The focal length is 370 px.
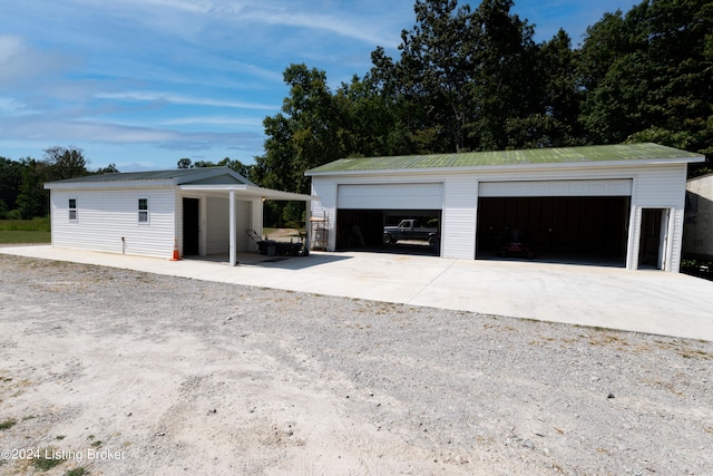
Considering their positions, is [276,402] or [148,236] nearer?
[276,402]

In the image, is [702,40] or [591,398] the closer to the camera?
[591,398]

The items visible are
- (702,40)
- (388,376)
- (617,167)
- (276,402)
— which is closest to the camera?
(276,402)

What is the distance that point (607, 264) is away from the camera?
44.9ft

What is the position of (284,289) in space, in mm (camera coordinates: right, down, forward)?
(-1622, 1157, 8344)

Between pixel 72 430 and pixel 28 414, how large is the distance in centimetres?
56

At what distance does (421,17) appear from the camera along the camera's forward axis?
3222cm

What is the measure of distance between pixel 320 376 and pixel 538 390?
2.21 m

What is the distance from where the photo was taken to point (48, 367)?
12.9 feet

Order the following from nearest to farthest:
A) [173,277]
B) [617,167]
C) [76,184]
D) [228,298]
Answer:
[228,298] → [173,277] → [617,167] → [76,184]

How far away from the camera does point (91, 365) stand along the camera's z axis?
4.02m

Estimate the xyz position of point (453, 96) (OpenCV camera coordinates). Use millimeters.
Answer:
(8511, -12354, 32281)

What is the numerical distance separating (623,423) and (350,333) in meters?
3.23

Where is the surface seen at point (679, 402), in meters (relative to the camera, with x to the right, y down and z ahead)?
(3.04, 1.55, 3.48)

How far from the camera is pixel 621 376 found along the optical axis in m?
4.06

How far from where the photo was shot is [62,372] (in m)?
3.81

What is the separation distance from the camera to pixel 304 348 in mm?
4719

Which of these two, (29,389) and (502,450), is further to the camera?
(29,389)

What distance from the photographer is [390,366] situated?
423 cm

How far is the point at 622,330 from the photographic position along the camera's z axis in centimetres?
575

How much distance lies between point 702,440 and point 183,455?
389 cm

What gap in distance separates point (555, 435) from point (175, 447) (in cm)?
287

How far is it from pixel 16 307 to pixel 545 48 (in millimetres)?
36230
